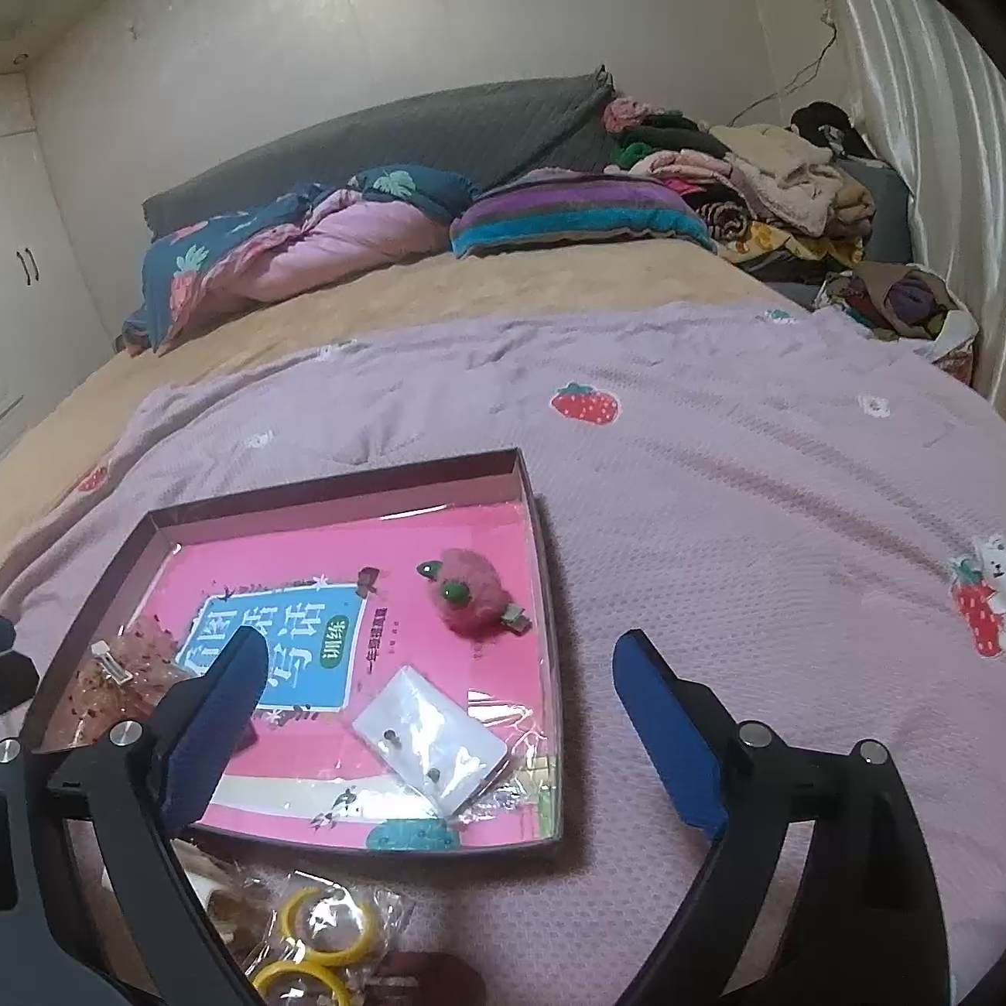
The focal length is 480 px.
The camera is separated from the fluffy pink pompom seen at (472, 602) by 22.3 centimeters.
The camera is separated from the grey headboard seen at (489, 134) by 143.9 centimeters.
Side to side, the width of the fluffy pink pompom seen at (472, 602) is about 3.4 centimeters.
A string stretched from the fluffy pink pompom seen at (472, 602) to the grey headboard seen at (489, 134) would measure 195.6 centimeters.
